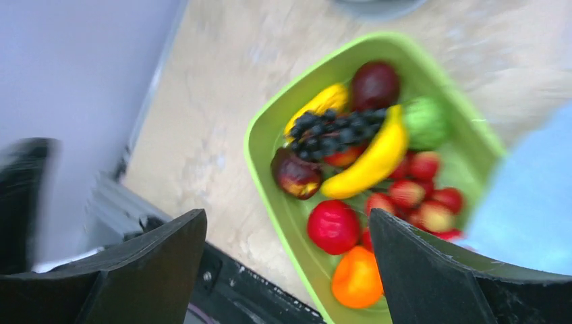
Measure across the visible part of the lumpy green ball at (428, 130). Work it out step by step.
Actual size ≈ 6.8 cm
Edges: (421, 96), (432, 149)
Apparent size = √((432 − 421)² + (149 − 96)²) = 54 px
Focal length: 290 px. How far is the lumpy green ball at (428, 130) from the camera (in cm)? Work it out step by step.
Distance from the camera = focal length × actual size ÷ apparent size = 290 × 6.8 ÷ 54 = 36.5 cm
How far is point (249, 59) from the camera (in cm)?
55.4
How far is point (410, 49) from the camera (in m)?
0.362
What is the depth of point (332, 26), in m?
0.492
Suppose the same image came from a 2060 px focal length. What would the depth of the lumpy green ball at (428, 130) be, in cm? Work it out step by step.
Distance from the camera = focal length × actual size ÷ apparent size = 2060 × 6.8 ÷ 54 = 259.4 cm
